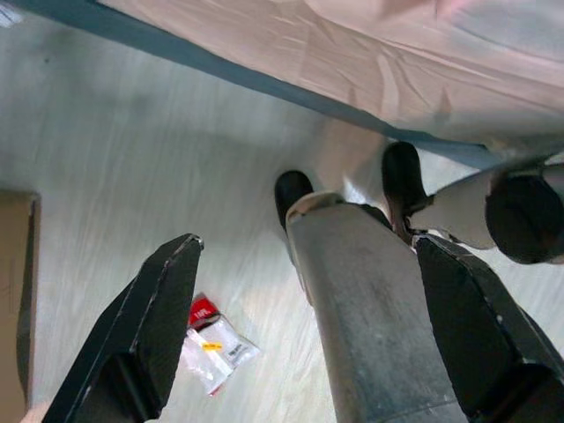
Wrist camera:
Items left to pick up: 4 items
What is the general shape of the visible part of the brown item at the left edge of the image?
Rectangular
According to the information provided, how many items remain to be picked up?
There are 4 items left to pick up.
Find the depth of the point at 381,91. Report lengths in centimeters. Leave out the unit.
35.0
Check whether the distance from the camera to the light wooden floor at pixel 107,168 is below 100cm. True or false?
true
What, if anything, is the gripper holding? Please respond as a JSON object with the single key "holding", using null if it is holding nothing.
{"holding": null}
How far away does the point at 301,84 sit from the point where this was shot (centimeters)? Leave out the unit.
40.8
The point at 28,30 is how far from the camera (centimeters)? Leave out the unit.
55.4
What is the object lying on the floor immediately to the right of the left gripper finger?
A small clear plastic packet
